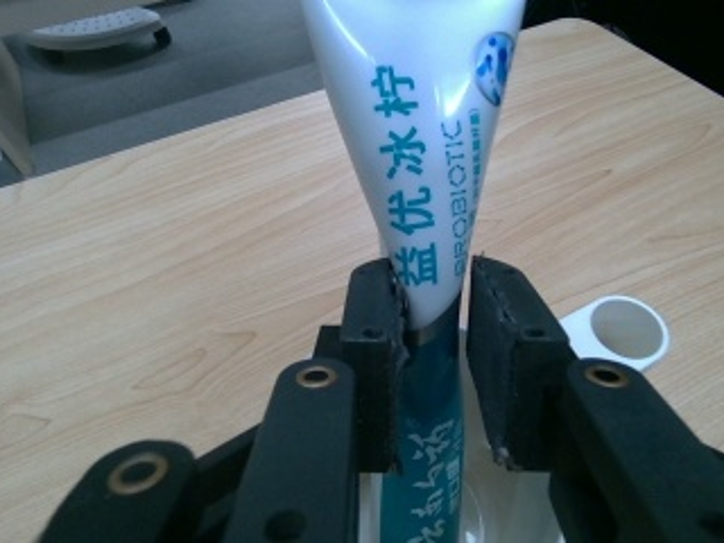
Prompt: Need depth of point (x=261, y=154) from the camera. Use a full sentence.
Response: The range from the camera to point (x=261, y=154) is 0.34 m.

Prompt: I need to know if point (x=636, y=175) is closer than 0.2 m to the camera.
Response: Nope

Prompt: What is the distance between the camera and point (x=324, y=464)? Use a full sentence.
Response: From the viewpoint of this photo, point (x=324, y=464) is 0.06 m away.

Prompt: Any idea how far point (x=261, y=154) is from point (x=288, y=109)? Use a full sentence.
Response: Measured in 3D, the distance from point (x=261, y=154) to point (x=288, y=109) is 0.05 m.

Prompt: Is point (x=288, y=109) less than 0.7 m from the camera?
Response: Yep

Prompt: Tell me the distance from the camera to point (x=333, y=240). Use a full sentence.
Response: By my estimate, point (x=333, y=240) is 0.29 m from the camera.

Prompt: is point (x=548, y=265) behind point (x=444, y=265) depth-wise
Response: Yep

